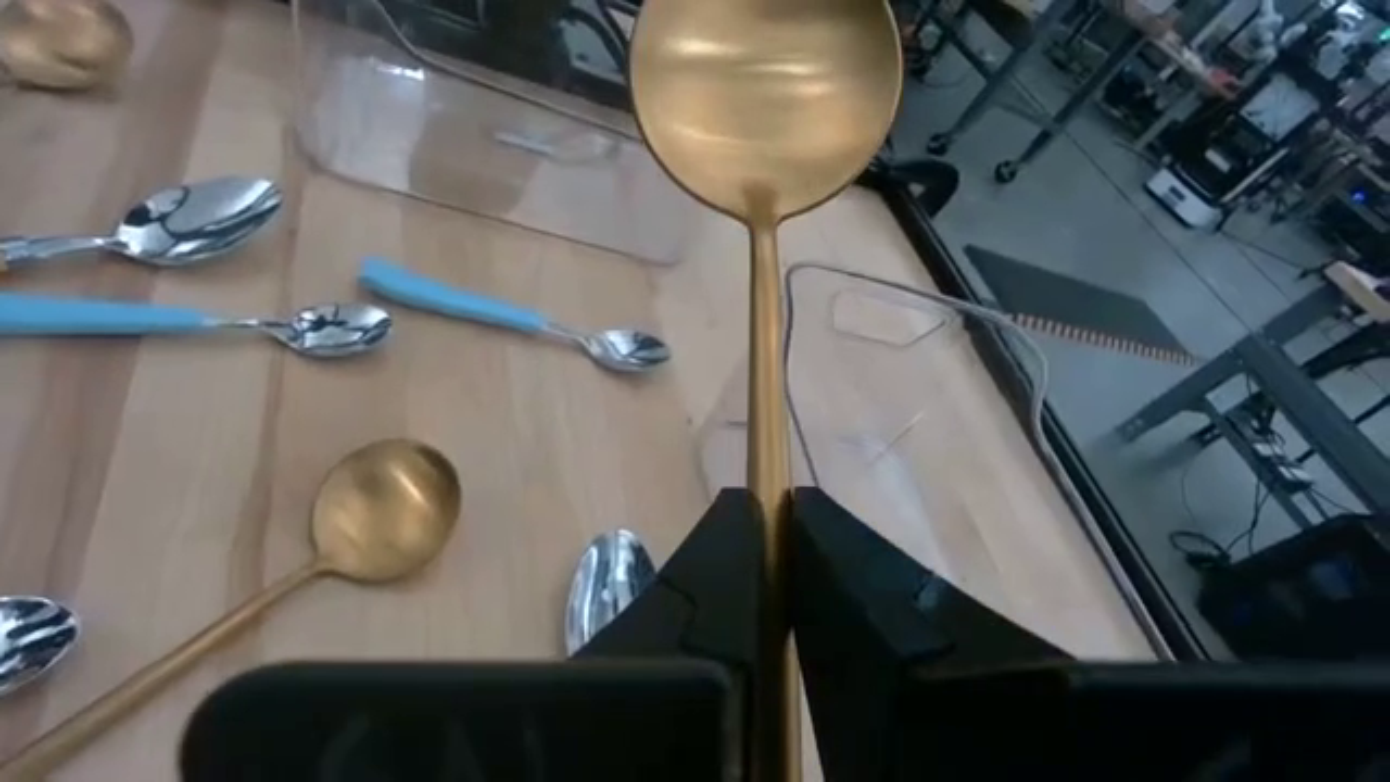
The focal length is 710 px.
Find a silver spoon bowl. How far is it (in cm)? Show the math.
Position in the image: (40, 628)
Edge pixels: (40, 598), (40, 676)
Size in pixels = 676 − 598 = 78 px
True size ≈ 2.1 cm
Distance from the camera = focal length × true size ÷ size in pixels = 710 × 2.1 ÷ 78 = 19.1 cm
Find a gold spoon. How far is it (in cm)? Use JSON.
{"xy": [387, 492], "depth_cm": 24.7}
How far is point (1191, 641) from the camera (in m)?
0.431
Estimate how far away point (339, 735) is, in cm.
3.5
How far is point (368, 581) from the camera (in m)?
0.247
